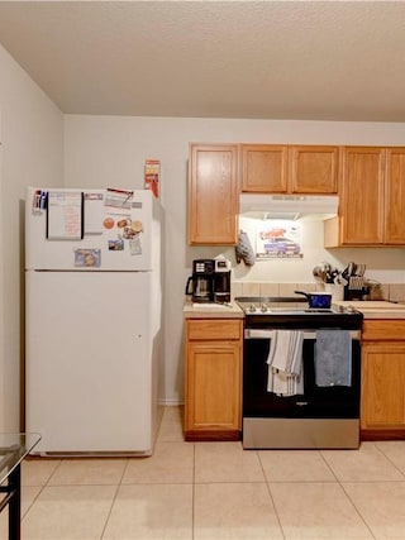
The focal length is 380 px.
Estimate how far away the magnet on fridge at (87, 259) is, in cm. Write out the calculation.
Edge pixels: (73, 258), (100, 258)
Actual size ≈ 16.4 cm
Apparent size = 100 - 73 = 27 px
Distance = focal length * actual size / apparent size = 380 * 16.4 / 27 = 230.8 cm
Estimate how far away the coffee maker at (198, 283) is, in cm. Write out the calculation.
Edge pixels: (201, 258), (199, 302)
Actual size ≈ 35.2 cm
Apparent size = sqrt((201 - 199)^2 + (302 - 258)^2) = 44 px
Distance = focal length * actual size / apparent size = 380 * 35.2 / 44 = 304.0 cm
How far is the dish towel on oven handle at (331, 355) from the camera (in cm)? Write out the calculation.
Edge pixels: (333, 329), (333, 386)
Actual size ≈ 37.6 cm
Apparent size = 386 - 329 = 57 px
Distance = focal length * actual size / apparent size = 380 * 37.6 / 57 = 250.7 cm
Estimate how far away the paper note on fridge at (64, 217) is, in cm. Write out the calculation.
Edge pixels: (64, 189), (64, 240)
Actual size ≈ 30.9 cm
Apparent size = 240 - 189 = 51 px
Distance = focal length * actual size / apparent size = 380 * 30.9 / 51 = 230.2 cm
